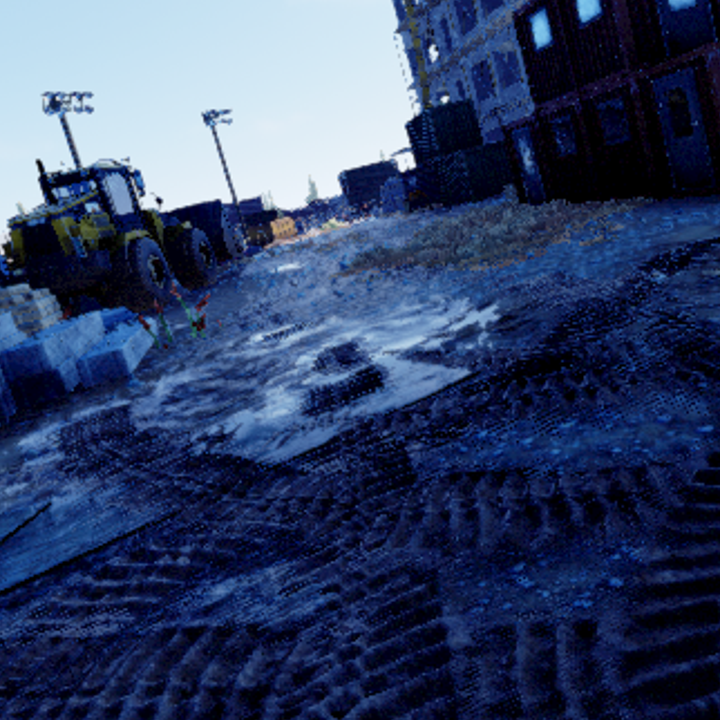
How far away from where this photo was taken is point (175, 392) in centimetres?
859

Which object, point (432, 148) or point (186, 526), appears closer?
point (186, 526)

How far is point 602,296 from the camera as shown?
6.66 metres

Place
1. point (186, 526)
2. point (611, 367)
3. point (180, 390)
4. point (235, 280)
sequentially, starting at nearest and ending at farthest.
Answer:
point (186, 526)
point (611, 367)
point (180, 390)
point (235, 280)

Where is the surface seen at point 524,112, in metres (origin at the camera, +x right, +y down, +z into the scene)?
(8.86, -13.33, 36.32)

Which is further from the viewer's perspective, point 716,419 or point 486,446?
point 486,446

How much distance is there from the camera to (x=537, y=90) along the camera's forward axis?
17.5 metres

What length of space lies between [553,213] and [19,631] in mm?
12908

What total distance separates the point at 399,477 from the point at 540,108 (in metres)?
16.0

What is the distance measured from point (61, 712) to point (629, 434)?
2.82 metres

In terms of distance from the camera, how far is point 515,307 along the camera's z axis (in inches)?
305

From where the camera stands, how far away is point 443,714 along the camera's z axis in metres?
2.33

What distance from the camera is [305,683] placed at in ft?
8.85

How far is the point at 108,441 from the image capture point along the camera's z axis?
710cm

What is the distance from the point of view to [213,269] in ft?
81.7

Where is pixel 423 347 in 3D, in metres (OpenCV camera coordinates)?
(0.70, -0.15, 7.37)

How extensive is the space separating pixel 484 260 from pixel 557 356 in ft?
20.8

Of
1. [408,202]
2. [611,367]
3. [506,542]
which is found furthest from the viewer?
[408,202]

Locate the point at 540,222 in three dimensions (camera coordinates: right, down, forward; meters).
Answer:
(3.74, -2.85, 14.12)

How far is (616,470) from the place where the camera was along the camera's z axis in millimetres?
3528

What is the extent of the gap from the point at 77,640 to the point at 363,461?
1737 millimetres

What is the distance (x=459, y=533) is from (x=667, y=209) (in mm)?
10430
